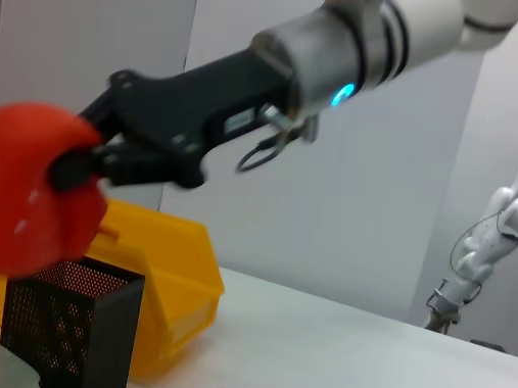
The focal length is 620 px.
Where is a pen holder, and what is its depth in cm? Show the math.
Position in the image: (75, 338)
Edge pixels: (0, 336), (131, 359)
Size in pixels = sqrt((131 - 0)^2 + (359 - 336)^2) = 133 px
Actual size: about 9.8 cm
Distance from the camera = focal length * actual size / size in pixels = 620 * 9.8 / 133 = 45.7 cm
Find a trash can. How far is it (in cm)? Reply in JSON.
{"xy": [167, 277], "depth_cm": 64.5}
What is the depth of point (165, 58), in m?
0.86
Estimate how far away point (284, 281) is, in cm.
94.5
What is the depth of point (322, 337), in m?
0.74
